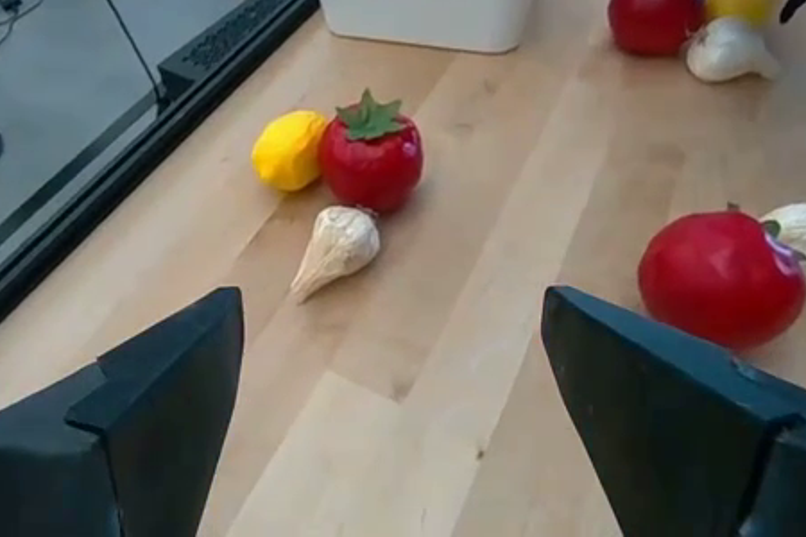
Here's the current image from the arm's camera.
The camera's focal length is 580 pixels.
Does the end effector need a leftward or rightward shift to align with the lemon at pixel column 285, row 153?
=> left
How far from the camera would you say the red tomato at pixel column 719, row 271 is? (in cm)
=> 26.7 cm
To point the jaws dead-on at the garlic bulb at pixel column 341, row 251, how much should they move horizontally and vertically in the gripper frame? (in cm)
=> 1.0 cm to the left, then 7.7 cm down
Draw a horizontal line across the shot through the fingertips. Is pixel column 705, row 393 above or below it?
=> below
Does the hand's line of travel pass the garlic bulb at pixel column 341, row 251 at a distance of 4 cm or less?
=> no
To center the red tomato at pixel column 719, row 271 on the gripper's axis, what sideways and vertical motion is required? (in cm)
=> 16.5 cm to the right, then 5.8 cm down
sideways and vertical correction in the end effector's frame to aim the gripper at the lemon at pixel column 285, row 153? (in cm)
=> 4.7 cm to the left, then 3.4 cm down
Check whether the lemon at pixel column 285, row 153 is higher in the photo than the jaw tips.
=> yes
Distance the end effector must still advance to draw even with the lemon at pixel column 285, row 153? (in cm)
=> 28.2 cm
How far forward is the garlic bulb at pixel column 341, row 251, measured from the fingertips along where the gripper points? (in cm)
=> 21.6 cm
